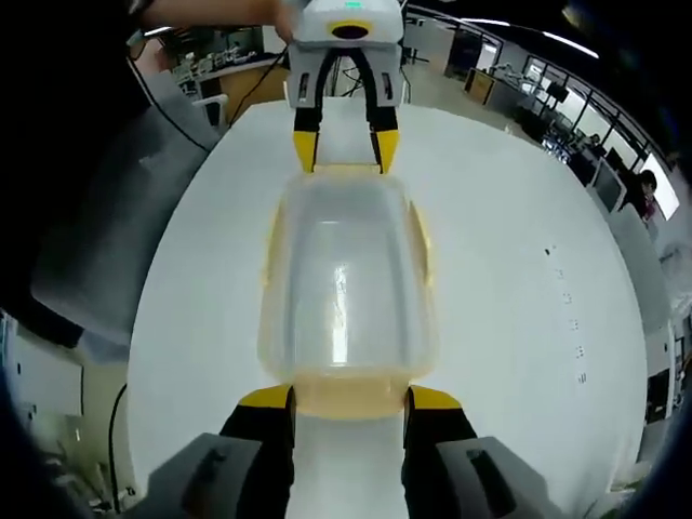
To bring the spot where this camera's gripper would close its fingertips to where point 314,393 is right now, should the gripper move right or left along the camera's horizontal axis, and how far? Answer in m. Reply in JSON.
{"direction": "left", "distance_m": 0.029}

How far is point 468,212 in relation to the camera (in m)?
0.285

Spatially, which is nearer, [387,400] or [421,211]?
[387,400]

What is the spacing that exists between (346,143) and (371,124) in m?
0.200

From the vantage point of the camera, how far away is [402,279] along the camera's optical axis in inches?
8.54

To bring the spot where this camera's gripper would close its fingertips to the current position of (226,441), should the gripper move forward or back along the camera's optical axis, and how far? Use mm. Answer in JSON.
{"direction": "back", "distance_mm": 77}

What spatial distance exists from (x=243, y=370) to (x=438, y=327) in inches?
7.41

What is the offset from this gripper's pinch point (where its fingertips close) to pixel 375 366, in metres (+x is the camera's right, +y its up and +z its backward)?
(0.011, -0.016, -0.044)

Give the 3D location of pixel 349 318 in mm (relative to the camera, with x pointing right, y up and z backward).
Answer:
(2, -35, -191)

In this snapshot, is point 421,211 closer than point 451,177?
Yes

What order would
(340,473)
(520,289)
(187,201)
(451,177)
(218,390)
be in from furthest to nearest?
(451,177) → (187,201) → (520,289) → (218,390) → (340,473)

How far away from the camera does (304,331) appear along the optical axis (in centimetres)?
18.4

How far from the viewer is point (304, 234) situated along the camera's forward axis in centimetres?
23.5

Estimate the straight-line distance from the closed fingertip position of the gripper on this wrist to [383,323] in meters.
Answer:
0.068

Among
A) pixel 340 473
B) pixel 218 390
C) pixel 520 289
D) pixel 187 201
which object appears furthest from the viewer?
pixel 187 201

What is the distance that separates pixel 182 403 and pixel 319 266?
0.661 ft

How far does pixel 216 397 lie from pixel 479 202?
0.419 m

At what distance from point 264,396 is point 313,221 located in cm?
19.3

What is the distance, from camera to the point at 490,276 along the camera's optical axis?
9.36 inches

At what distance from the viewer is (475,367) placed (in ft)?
0.619

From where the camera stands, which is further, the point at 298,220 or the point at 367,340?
the point at 298,220

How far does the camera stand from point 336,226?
240mm

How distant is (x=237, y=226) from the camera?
0.252m

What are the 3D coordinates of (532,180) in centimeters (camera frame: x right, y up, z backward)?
(44.0, 23.2, -37.3)

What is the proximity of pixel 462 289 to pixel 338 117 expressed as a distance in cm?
42.6

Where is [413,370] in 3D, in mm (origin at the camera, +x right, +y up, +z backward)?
(59, -83, -186)

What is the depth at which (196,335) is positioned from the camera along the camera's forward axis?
188mm
